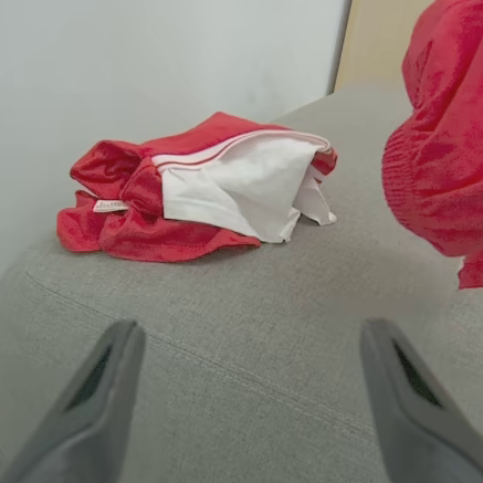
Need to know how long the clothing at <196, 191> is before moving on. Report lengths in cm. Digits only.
24.6

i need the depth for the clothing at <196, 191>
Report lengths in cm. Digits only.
43.2

